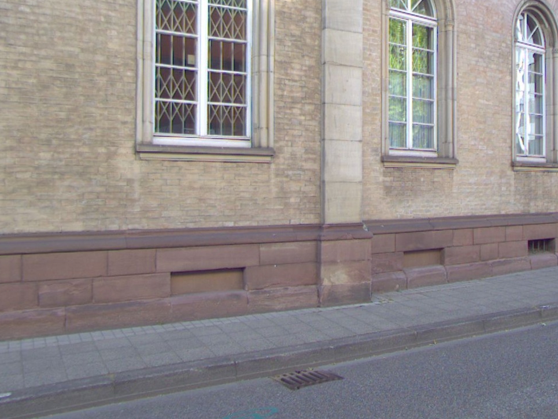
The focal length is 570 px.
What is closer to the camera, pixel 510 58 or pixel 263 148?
pixel 263 148

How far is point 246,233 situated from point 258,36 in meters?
2.19

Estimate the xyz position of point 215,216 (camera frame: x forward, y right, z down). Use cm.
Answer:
(645, -70, 7)

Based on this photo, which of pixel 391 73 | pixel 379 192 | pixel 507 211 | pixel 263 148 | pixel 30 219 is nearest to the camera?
pixel 30 219

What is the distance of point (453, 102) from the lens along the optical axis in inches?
336

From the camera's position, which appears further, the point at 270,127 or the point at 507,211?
the point at 507,211

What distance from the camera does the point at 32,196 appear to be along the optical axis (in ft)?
18.7

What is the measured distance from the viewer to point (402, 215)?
26.3 ft

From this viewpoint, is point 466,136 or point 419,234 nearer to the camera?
point 419,234

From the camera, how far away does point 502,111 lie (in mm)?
9230

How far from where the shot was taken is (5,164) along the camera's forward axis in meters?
5.60

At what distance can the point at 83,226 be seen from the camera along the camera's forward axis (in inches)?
232

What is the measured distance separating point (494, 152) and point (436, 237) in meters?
2.04

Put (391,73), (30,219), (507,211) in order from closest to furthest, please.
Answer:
1. (30,219)
2. (391,73)
3. (507,211)

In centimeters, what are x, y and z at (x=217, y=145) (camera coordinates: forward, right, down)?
(636, -67, -68)

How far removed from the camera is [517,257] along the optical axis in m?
9.33

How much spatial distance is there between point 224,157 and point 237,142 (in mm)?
354

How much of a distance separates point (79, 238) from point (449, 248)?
5.26m

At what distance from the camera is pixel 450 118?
8.49 meters

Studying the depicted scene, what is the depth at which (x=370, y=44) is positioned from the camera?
24.9ft

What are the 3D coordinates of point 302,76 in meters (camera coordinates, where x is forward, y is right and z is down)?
(6.76, 0.29, -1.53)

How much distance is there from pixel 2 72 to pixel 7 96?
0.22m

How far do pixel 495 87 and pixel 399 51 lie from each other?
2.06 metres
